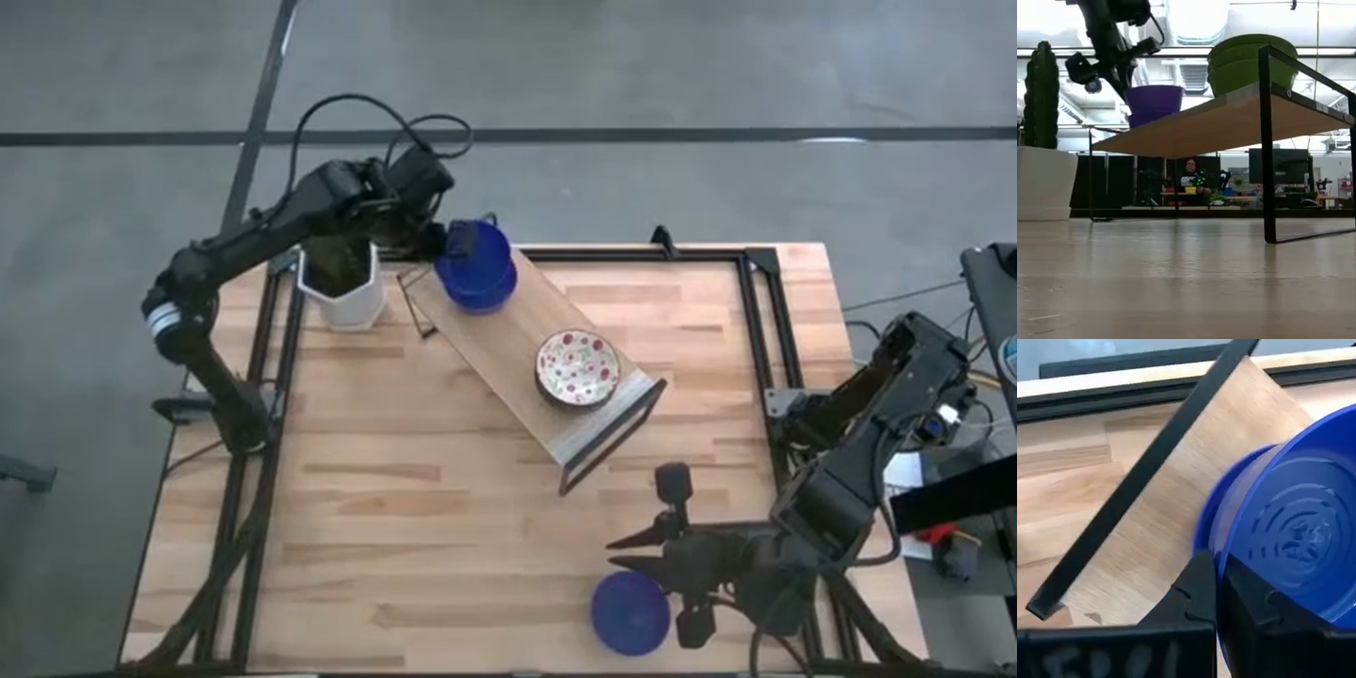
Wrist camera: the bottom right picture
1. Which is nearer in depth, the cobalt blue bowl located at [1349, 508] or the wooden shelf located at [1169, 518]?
cobalt blue bowl
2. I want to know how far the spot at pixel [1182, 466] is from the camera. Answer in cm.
19.4
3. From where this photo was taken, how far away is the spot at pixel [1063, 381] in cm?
32.7
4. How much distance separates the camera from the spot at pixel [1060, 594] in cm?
15.2
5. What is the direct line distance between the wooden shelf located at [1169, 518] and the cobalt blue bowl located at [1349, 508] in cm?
10.2
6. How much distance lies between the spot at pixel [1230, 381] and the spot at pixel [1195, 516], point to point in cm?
9.2
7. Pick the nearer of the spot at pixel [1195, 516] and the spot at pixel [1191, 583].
spot at pixel [1191, 583]
